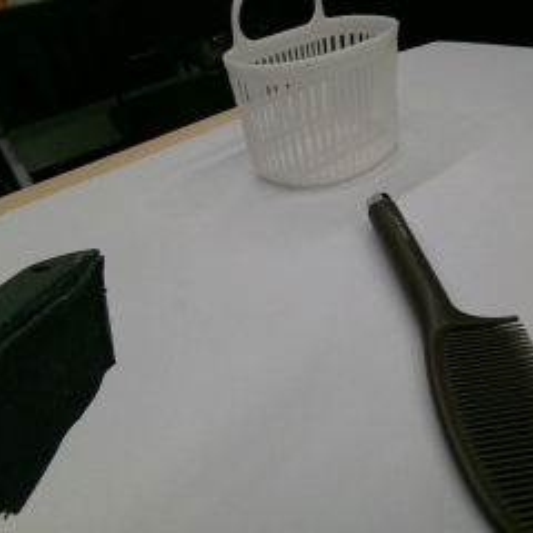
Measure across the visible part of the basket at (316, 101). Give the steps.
Actual size ≈ 11.9 cm
Edges: (234, 94), (396, 94)
Apparent size = 396 − 234 = 162 px
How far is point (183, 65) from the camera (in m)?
1.630
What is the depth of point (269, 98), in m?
0.325
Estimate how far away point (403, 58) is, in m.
0.631
